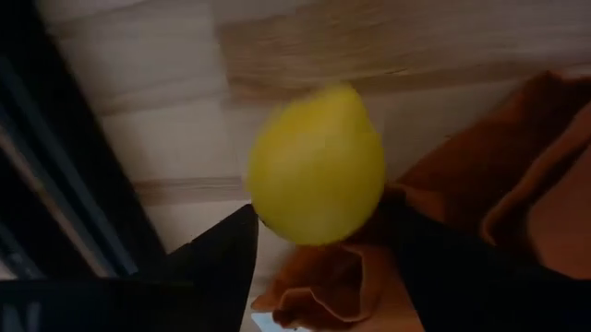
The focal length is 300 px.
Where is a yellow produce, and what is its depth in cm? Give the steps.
Position in the image: (317, 166)
Opposite edges: (285, 108), (348, 235)
Apparent span = sqrt((348 - 285)^2 + (235 - 108)^2) = 142 px
Actual span ≈ 4.6 cm
Distance = focal length * actual span / apparent span = 300 * 4.6 / 142 = 9.7 cm
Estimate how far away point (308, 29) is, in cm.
9.2
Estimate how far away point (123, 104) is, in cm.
11.3
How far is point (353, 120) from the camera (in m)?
0.092
